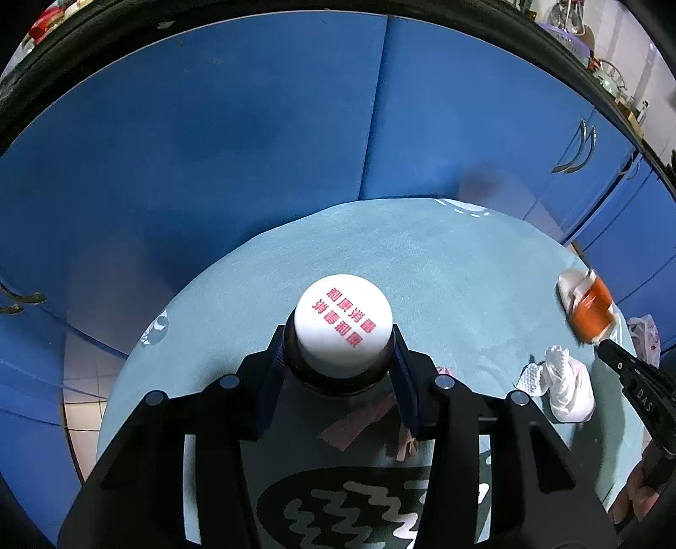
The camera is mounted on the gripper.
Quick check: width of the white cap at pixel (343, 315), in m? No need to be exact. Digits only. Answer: 0.04
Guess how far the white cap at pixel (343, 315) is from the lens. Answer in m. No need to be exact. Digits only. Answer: 0.09
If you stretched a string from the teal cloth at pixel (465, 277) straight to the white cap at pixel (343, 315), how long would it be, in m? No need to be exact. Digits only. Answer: 0.12
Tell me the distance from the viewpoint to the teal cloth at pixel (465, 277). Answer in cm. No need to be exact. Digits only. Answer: 17
